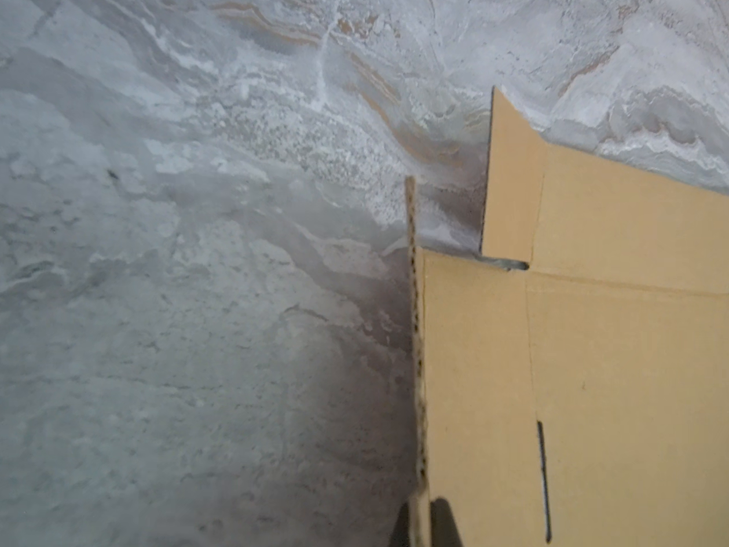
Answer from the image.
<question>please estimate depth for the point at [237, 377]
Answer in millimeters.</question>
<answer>115 millimetres.</answer>
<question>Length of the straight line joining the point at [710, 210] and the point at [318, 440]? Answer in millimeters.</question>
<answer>203 millimetres.</answer>
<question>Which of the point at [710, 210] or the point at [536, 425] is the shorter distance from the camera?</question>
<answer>The point at [536, 425].</answer>
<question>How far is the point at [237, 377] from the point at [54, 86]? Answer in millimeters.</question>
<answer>88 millimetres.</answer>
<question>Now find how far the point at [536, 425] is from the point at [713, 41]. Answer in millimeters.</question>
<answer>290 millimetres.</answer>
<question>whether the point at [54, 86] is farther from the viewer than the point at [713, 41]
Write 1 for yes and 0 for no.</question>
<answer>0</answer>
